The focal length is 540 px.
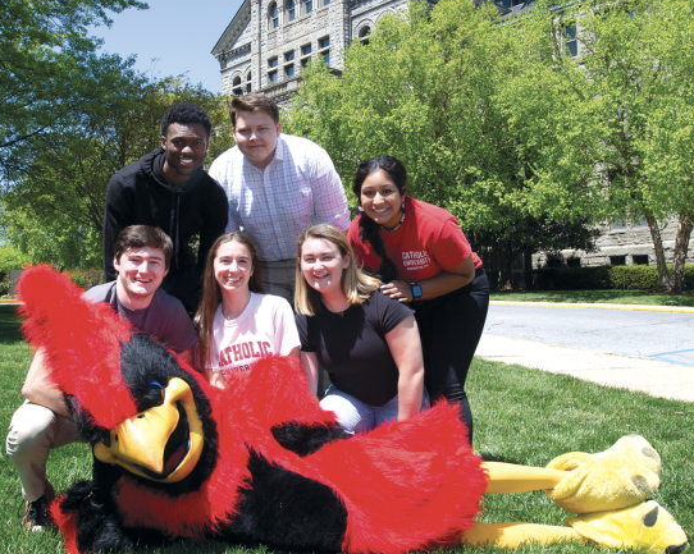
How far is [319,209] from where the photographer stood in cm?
358

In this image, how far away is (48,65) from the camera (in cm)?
1300

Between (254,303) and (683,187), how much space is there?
1544 cm

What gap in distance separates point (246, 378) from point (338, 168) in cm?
2297

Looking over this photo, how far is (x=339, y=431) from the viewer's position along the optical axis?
8.17ft

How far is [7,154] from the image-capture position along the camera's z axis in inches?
558

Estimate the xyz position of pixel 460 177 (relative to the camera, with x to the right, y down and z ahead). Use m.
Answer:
(4.66, -4.12, 22.38)

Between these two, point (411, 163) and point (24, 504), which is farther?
point (411, 163)

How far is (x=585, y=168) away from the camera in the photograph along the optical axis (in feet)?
59.1

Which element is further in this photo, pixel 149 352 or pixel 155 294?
pixel 155 294

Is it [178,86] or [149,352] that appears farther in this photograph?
[178,86]

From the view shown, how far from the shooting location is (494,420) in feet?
15.3

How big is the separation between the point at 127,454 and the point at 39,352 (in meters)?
0.73

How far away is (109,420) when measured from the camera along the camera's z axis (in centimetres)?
200

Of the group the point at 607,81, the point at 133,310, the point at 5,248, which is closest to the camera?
the point at 133,310

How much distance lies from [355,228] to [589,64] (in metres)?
18.5

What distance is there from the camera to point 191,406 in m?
2.16

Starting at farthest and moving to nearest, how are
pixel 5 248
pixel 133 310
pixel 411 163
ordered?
pixel 5 248
pixel 411 163
pixel 133 310

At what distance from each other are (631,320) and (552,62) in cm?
1186

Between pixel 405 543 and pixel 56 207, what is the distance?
16.9 metres

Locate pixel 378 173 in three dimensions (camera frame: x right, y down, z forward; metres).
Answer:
(0.17, -0.57, 2.99)

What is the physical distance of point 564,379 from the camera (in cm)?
621

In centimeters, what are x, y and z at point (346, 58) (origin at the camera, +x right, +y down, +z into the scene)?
(-4, -984, 2419)
